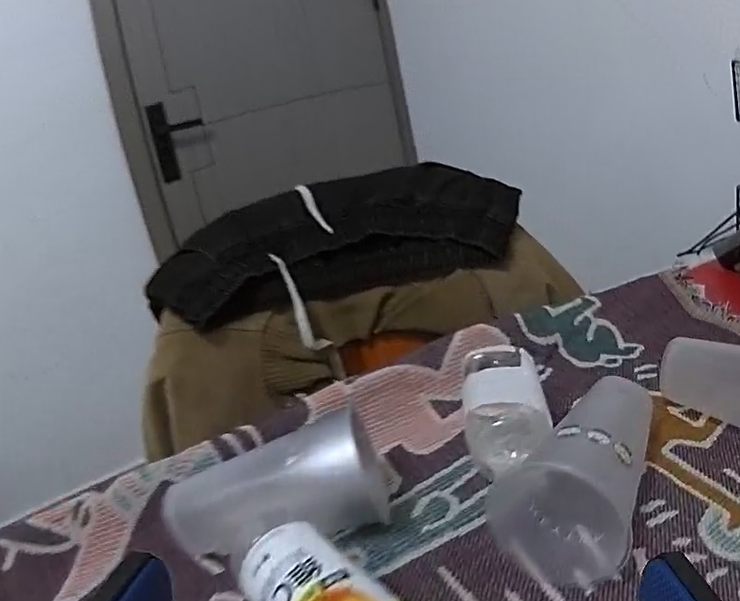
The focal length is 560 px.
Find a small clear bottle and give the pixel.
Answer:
(497, 410)

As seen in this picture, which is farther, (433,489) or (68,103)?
(68,103)

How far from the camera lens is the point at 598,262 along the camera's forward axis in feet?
4.067

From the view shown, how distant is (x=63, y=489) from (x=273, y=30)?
156.0 centimetres

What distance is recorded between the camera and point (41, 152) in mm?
1333

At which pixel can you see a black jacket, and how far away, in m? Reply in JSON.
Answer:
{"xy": [342, 240], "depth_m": 0.701}

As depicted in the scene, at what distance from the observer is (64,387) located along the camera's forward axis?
1503mm

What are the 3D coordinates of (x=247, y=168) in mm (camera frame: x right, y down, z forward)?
(-360, -397, 1608)

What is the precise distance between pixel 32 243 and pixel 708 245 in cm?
158.8

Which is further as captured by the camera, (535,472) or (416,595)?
(416,595)

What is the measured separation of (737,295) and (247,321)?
59.7cm

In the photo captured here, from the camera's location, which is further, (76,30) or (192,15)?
(192,15)

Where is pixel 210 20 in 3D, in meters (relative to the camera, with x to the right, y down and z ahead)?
(-0.461, -0.822, 1.438)

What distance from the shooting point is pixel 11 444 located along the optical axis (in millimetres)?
1450

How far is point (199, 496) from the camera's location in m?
0.354

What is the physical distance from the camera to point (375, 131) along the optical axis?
1.759m

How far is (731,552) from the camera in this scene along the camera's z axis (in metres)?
0.265

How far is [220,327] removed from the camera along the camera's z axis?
650 mm

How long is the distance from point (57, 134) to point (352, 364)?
46.61 inches
